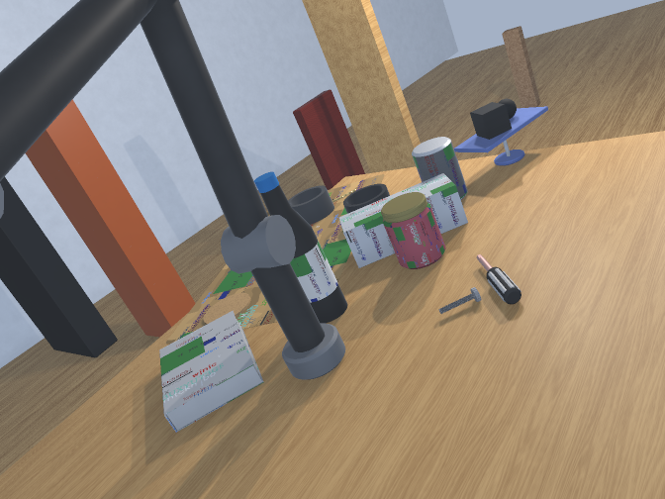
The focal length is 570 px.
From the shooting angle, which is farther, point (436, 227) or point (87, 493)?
point (436, 227)

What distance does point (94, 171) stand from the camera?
2265 millimetres

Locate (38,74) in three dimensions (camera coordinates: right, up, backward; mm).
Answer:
(-218, 129, -430)

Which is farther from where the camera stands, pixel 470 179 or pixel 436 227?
pixel 470 179

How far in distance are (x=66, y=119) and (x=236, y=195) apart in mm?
1830

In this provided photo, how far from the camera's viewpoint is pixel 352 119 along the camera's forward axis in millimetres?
2391

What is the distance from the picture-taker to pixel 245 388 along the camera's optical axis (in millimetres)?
772

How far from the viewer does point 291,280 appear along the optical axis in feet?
2.303

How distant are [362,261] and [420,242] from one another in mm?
136

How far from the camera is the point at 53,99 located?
17.24 inches

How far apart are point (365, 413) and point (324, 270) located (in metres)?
0.242

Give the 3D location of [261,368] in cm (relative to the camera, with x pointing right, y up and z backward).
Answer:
(-9.9, -16.8, -80.8)

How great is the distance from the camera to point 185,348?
885 millimetres

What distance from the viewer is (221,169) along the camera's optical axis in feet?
2.111

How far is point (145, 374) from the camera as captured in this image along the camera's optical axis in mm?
933

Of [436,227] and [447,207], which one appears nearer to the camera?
[436,227]

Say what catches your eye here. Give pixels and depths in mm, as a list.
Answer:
- can (438,162): 994 mm
- screwdriver (501,282): 713 mm
- coaster (228,305): 1028 mm
- cube (491,120): 1033 mm

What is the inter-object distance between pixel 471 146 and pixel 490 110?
7.1cm
